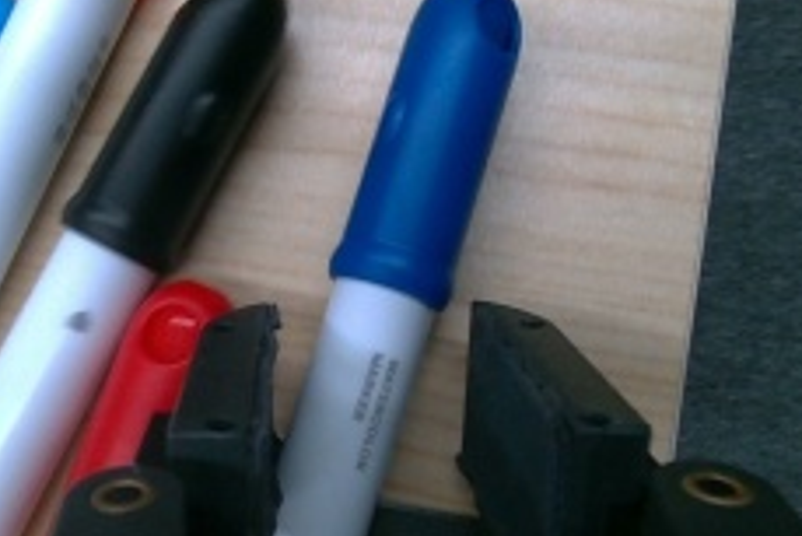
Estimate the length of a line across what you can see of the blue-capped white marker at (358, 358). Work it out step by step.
Physical size: about 1.4 cm
Opposite edges: (315, 344), (415, 377)
Size in pixels = sqrt((415 - 315)^2 + (377 - 344)^2) = 105 px
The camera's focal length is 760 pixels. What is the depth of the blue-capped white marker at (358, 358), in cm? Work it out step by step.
Depth = focal length * physical size / size in pixels = 760 * 1.4 / 105 = 10.1 cm
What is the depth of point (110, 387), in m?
0.105
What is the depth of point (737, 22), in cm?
76.3
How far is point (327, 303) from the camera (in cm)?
11.6
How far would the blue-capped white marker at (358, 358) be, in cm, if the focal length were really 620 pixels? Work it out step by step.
Depth = focal length * physical size / size in pixels = 620 * 1.4 / 105 = 8.3 cm
